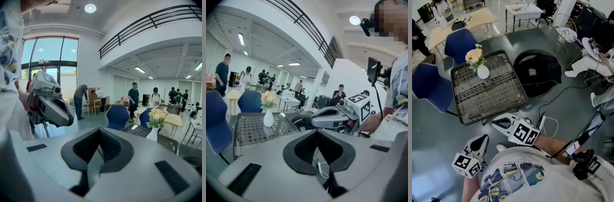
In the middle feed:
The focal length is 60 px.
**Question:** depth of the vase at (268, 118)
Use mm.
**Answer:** I'd say 536 mm.

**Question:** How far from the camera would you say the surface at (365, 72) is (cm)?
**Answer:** The surface at (365, 72) sits about 212.1 cm away.

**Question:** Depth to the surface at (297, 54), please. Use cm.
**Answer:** Roughly 265.5 cm.

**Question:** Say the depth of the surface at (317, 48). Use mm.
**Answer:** The surface at (317, 48) sits about 1937 mm away.

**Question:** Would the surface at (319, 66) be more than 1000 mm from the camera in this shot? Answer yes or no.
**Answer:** Yes

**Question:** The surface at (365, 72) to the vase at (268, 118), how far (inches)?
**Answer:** 165.3 in or so.

